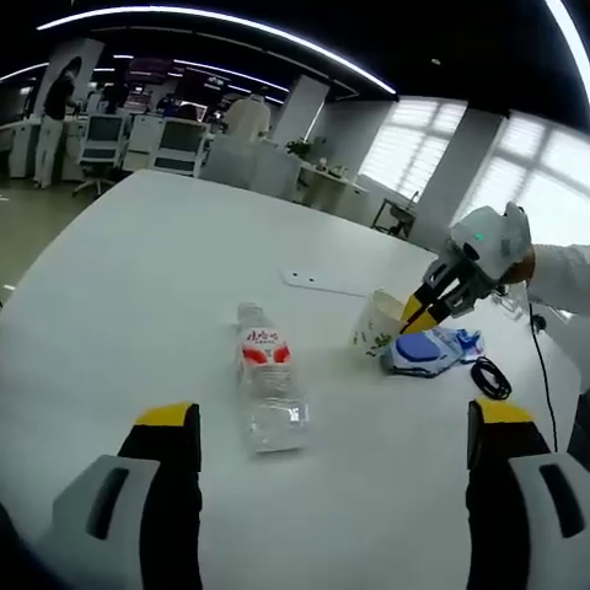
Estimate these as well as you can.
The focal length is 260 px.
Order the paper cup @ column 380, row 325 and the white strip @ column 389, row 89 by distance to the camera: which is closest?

Closer: the paper cup

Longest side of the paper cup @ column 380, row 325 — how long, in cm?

close to 9.0 centimeters

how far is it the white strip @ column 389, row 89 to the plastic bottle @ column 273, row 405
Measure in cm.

It comes to 506.4 centimeters.

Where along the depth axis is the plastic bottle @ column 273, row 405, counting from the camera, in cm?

Around 19.9 centimeters.

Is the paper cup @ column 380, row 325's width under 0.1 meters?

Yep.

